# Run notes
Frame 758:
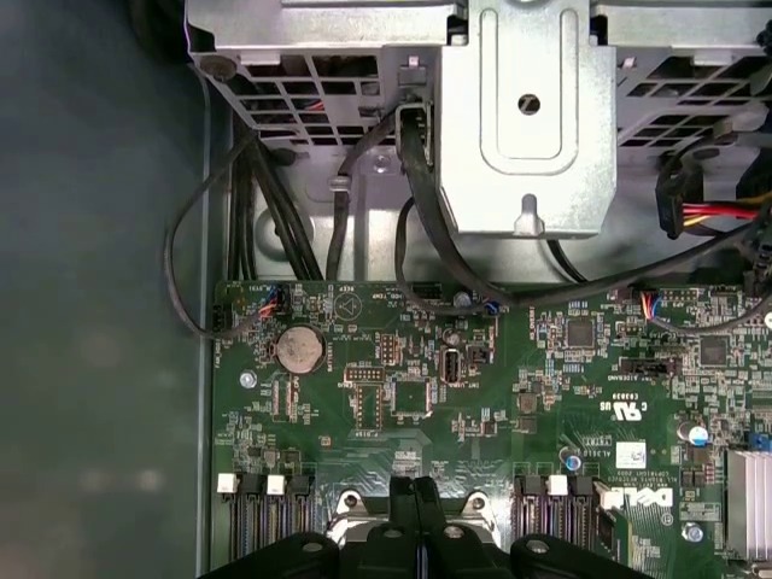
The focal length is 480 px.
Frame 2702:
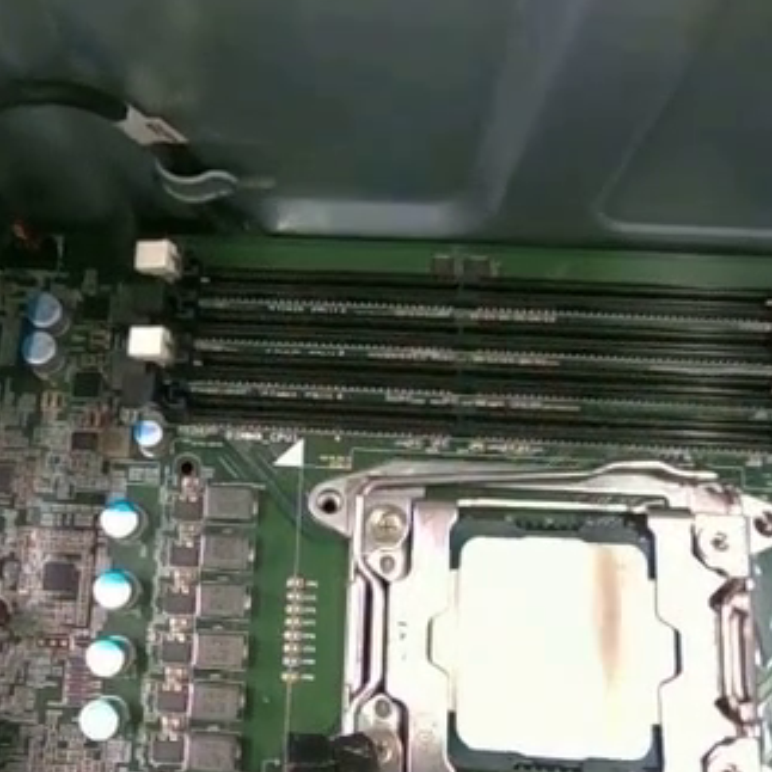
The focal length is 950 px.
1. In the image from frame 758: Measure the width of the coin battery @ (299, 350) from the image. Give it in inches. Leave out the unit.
0.9
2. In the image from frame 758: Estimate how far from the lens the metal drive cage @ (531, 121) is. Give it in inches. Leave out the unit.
5.1
